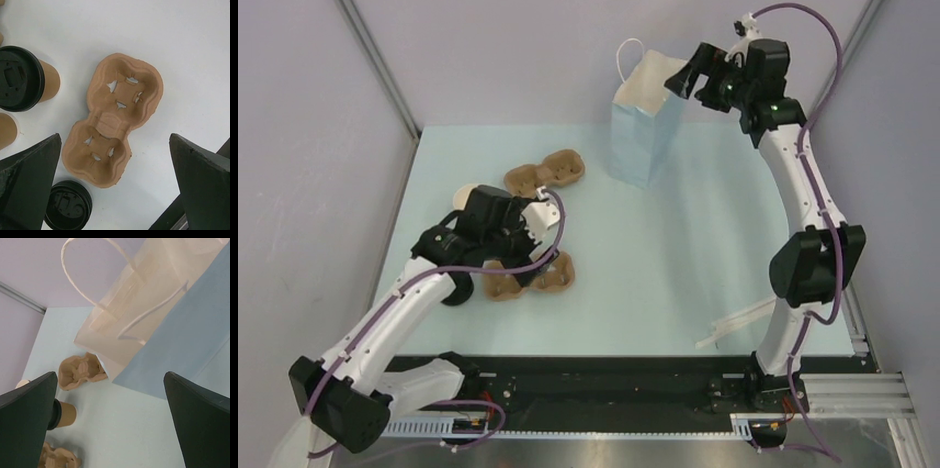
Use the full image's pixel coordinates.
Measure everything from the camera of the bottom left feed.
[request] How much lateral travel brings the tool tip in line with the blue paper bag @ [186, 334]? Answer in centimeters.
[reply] 11.1 centimeters to the right
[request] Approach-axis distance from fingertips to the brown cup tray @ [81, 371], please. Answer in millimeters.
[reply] 236 millimeters
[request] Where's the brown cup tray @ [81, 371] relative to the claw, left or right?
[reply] left
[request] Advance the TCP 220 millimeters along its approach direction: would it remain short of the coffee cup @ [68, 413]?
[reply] no
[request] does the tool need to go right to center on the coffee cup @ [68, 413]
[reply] no
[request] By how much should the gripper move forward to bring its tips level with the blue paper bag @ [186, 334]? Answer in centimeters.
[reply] 11.4 centimeters
